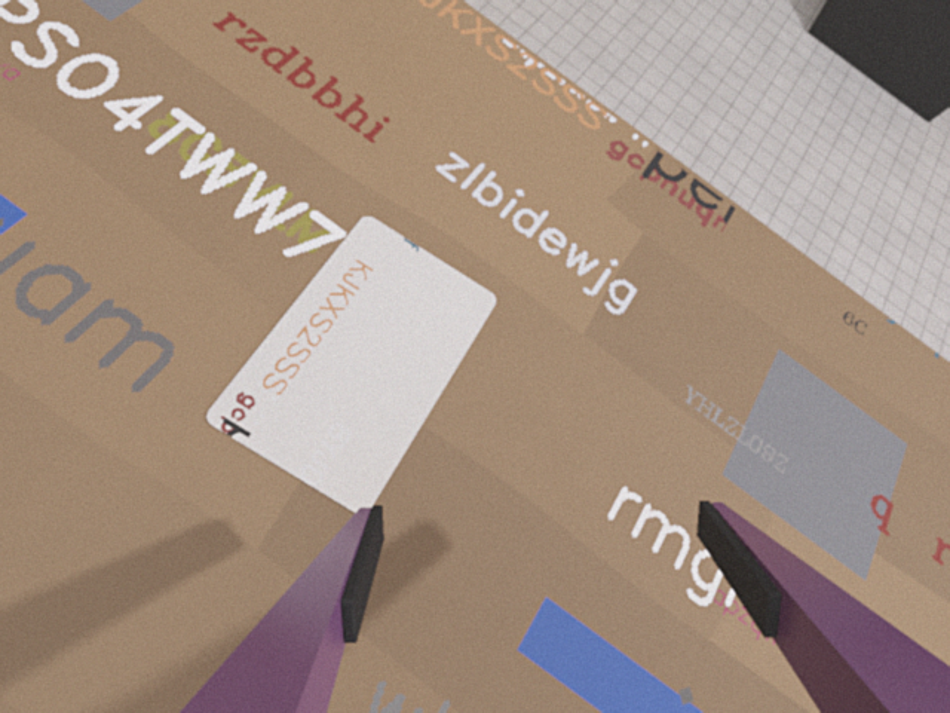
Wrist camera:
Robot self-check: advance 1.2 inches in gripper direction; still short of the card? Answer in JSON.
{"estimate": true}

My camera shows the spot at (595, 306); should I move up or down in this frame to point straight at it? Answer in JSON.
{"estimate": "up"}

How far laterally do the gripper fingers have to travel to be aligned with the card in inches? Answer in JSON. Positive means left.
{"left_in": 2.0}

Which horizontal and vertical shift centers the end effector on the spot at (563, 577) in inches? Answer in JSON. Positive means left and up.
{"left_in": -0.5, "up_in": -1.6}

